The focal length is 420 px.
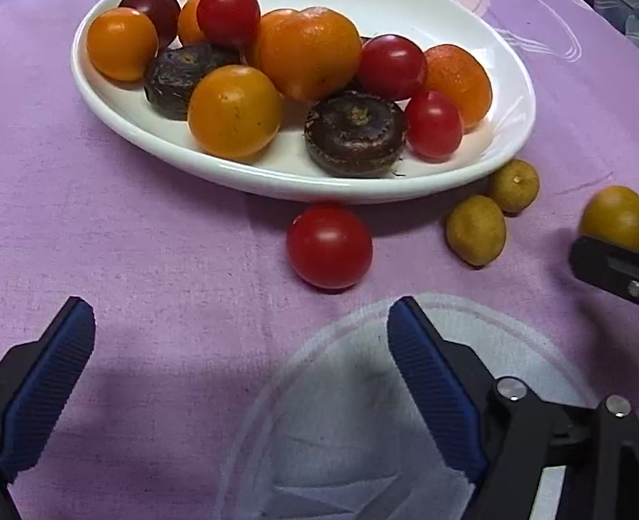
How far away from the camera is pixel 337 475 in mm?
121

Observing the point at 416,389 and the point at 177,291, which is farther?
the point at 177,291

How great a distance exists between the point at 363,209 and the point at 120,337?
108 mm

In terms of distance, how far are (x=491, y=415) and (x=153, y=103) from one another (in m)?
0.17

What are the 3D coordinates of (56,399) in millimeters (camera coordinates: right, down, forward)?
(-59, 36, 81)

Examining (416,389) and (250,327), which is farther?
(250,327)

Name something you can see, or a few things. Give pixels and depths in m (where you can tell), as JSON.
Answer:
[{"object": "citrus", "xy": [615, 219]}, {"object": "tomato", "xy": [329, 247], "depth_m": 0.136}]

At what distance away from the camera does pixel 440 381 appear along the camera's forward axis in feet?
0.30

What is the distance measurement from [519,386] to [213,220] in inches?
4.87

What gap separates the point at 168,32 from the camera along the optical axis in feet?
0.62

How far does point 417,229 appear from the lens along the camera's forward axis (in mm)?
174

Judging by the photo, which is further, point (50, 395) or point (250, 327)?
point (250, 327)

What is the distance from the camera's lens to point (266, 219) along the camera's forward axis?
6.42 inches

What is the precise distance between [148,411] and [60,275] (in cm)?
6.2

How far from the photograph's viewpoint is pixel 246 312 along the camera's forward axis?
0.471ft

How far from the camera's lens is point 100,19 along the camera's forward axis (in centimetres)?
15.3

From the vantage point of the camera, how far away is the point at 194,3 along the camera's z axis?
0.18 metres

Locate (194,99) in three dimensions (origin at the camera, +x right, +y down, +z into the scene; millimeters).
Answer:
(-46, -59, 142)
